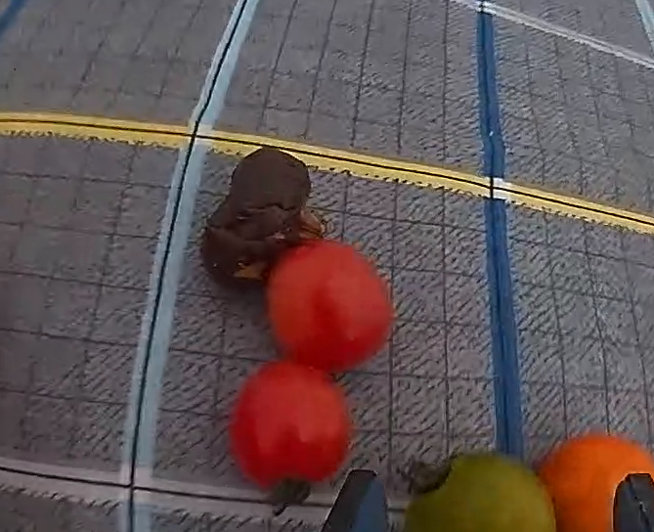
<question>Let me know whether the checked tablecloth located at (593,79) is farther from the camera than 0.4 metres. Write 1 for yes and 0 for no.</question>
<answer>0</answer>
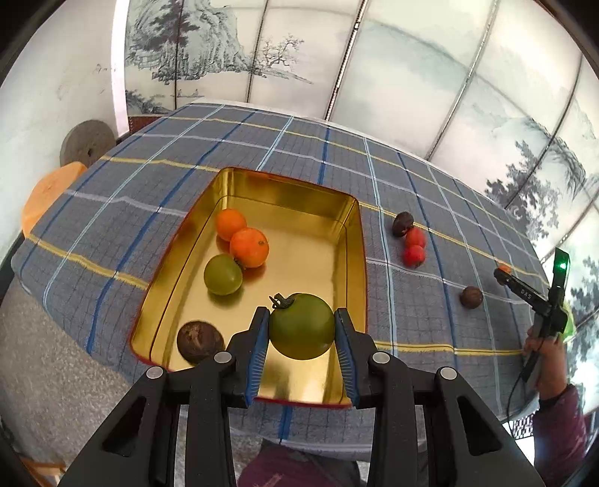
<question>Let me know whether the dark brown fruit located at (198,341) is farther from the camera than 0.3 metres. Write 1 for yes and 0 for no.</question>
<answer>0</answer>
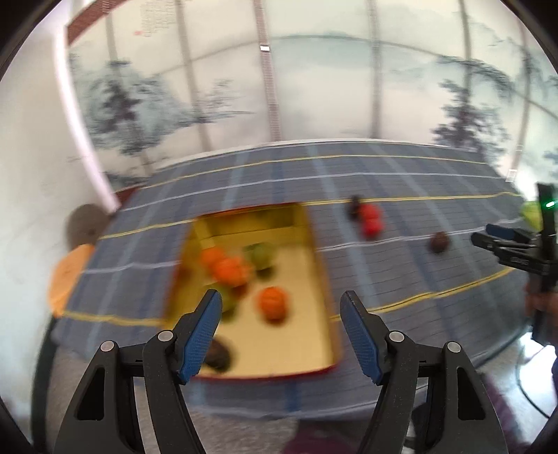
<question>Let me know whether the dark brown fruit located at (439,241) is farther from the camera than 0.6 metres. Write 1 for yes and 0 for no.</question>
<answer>0</answer>
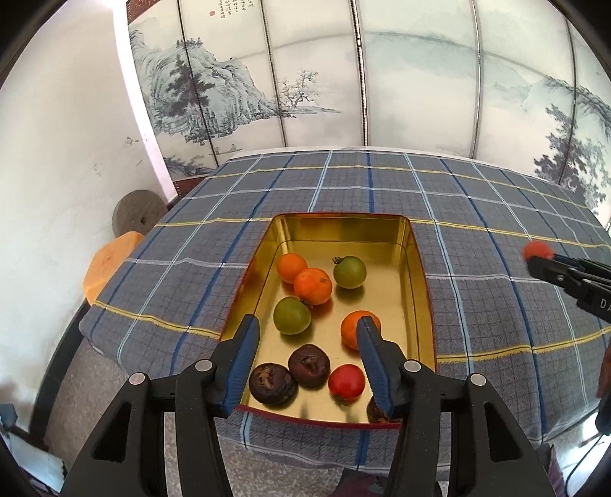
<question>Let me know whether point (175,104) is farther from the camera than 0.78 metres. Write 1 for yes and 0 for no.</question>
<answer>1</answer>
